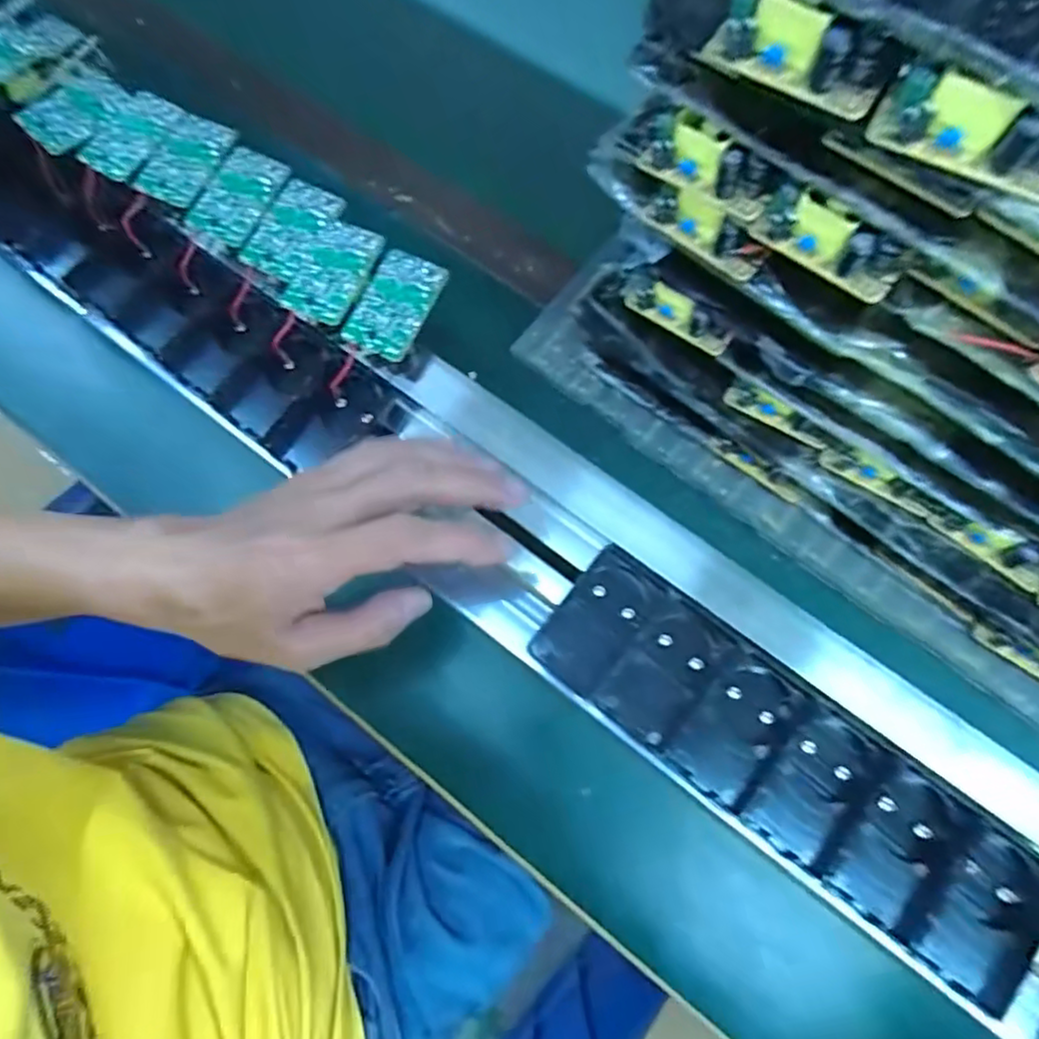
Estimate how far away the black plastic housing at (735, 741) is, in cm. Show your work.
Edges: (776, 672), (692, 786)
Real span: about 7.1 cm
Span in pixels = sqrt((776 - 692)^2 + (786 - 672)^2) = 142 px
Focal length: about 640 px
Distance from the camera = focal length * real span / span in pixels = 640 * 7.1 / 142 = 32.0 cm
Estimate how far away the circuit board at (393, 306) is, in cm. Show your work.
Edges: (419, 257), (365, 357)
Real span: about 6.5 cm
Span in pixels = sqrt((419 - 365)^2 + (357 - 257)^2) = 114 px
Distance from the camera = focal length * real span / span in pixels = 640 * 6.5 / 114 = 36.5 cm
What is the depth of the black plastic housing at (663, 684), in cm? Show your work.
Edges: (704, 615), (621, 729)
Real span: about 7.2 cm
Span in pixels = sqrt((704 - 621)^2 + (729 - 615)^2) = 141 px
Distance from the camera = focal length * real span / span in pixels = 640 * 7.2 / 141 = 32.7 cm
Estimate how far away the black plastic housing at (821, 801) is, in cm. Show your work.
Edges: (856, 730), (770, 845)
Real span: about 6.9 cm
Span in pixels = sqrt((856 - 770)^2 + (845 - 730)^2) = 144 px
Distance from the camera = focal length * real span / span in pixels = 640 * 6.9 / 144 = 30.7 cm
